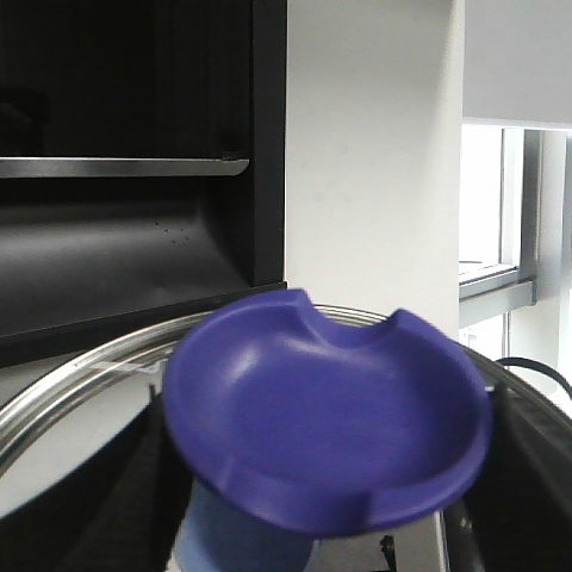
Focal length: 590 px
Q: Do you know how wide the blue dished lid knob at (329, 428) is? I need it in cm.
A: 5.7
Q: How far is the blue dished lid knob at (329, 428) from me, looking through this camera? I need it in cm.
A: 10.9
